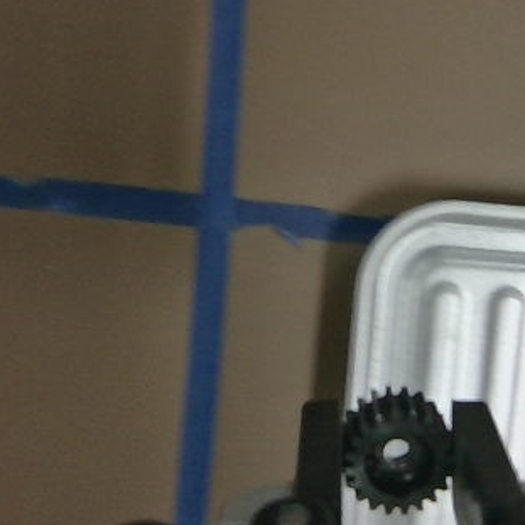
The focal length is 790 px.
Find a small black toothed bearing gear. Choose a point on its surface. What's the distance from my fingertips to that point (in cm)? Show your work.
Where the fingertips would meet: at (395, 451), depth ≈ 16.0 cm
Small black toothed bearing gear: at (399, 446), depth ≈ 14.3 cm
Ahead = object depth - fingertip depth = 14.3 - 16.0 = -1.7 cm
Right of the fingertips ≈ -0.1 cm
Down from the fingertips ≈ -0.7 cm
Total distance = sqrt(ahead^2 + right^2 + down^2) = sqrt((-1.7)^2 + (-0.1)^2 + (-0.7)^2) = 1.8 cm
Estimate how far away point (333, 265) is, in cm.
23.7
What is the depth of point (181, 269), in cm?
23.2
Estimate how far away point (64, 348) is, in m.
0.231
